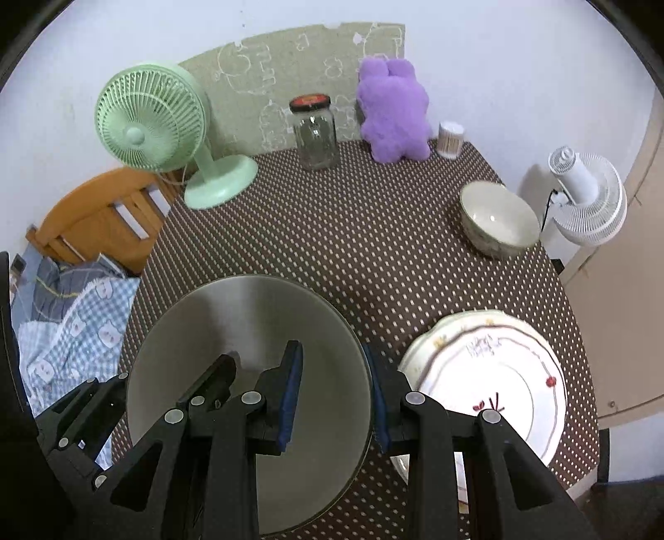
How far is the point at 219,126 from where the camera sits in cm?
44.7

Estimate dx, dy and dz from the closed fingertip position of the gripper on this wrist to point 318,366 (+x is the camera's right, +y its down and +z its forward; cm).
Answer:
(-0.7, 0.1, -1.5)

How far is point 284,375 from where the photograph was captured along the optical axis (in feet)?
0.29

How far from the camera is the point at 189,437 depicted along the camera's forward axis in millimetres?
61

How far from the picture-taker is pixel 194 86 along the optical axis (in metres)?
0.23

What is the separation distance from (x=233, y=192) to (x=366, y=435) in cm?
46.7

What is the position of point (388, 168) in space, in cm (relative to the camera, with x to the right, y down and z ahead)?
(10.8, -21.6, 43.5)

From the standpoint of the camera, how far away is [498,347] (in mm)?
210

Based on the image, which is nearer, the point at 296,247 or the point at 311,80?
the point at 296,247

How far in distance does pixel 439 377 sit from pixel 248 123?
22.42 inches

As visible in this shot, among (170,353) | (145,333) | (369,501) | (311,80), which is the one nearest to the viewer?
(170,353)

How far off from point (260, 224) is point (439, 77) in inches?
18.81

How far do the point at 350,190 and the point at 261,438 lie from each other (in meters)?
0.41

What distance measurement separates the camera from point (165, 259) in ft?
1.25

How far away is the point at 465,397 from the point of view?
0.670 ft

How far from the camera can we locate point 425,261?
0.32 meters

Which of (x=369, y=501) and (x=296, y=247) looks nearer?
(x=369, y=501)

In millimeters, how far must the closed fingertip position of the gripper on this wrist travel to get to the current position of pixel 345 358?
32

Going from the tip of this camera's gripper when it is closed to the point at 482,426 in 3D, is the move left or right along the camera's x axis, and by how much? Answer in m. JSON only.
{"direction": "right", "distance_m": 0.046}

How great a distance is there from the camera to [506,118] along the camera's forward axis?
1.381 feet

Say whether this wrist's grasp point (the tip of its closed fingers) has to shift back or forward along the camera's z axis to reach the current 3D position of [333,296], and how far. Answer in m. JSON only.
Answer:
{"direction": "forward", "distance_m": 0.180}

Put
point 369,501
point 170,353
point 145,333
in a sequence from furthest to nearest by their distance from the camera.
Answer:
point 145,333 → point 369,501 → point 170,353

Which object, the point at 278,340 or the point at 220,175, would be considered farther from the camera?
the point at 220,175

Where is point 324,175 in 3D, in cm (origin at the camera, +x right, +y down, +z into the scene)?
(-1.1, -20.1, 44.1)

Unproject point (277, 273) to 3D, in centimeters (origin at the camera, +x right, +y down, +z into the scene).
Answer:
(-7.0, -1.5, 33.5)

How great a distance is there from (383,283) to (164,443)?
0.29m

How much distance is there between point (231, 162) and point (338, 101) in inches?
10.27
